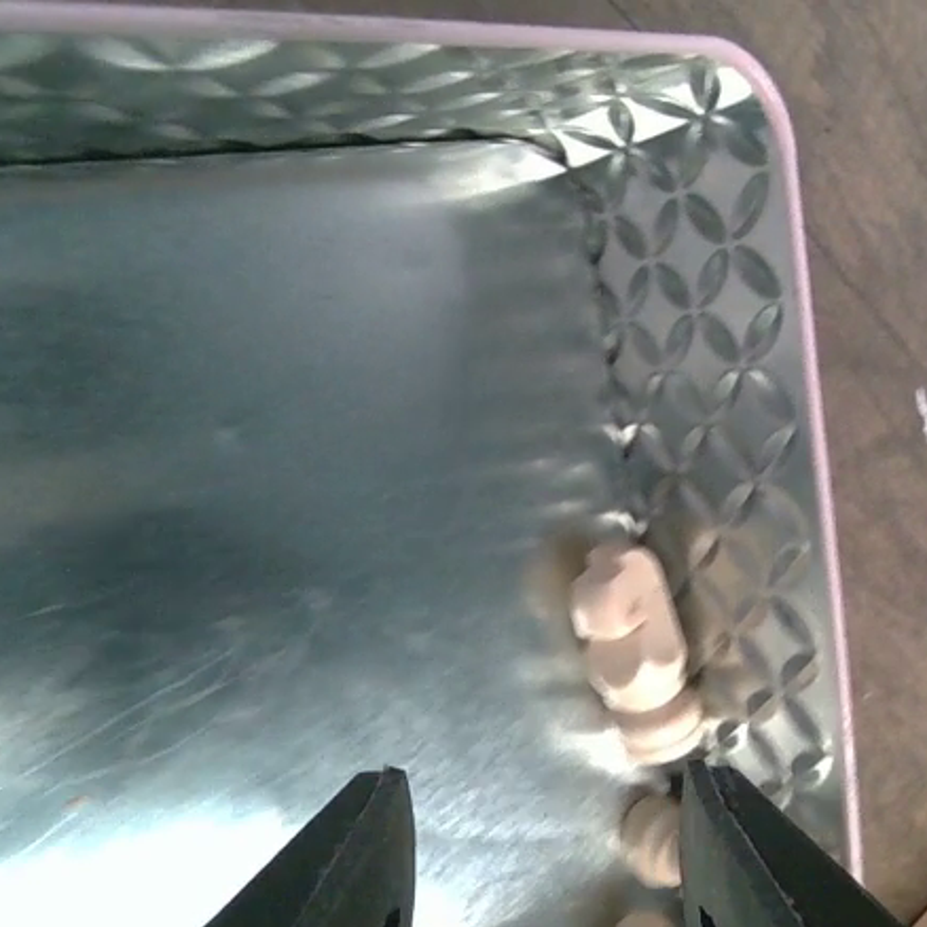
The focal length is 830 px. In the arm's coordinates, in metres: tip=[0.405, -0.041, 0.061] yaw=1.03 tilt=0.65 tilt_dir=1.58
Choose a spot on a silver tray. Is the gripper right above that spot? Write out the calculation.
Silver tray: at (278, 329)
Where the gripper would land: (388, 700)
Gap right in the image: about -0.014 m
Gap up in the image: about 0.059 m
Image right, in the arm's axes = (cos(yaw), sin(yaw)) = (cos(1.03), sin(1.03)) = (0.515, 0.857)
Image up, in the arm's axes = (-sin(yaw), cos(yaw)) = (-0.857, 0.515)
Move = gap right * image right + gap up * image up = -0.014 * (0.515, 0.857) + 0.059 * (-0.857, 0.515) = (-0.058, 0.018) m
New position = tip + move = (0.405, -0.041) + (-0.058, 0.018) = (0.347, -0.023) m
Length of the move = sqrt((-0.058)^2 + 0.018^2) = 0.061 m
Lined up (within 0.02 m)? 0.061 >= 0.02, so no
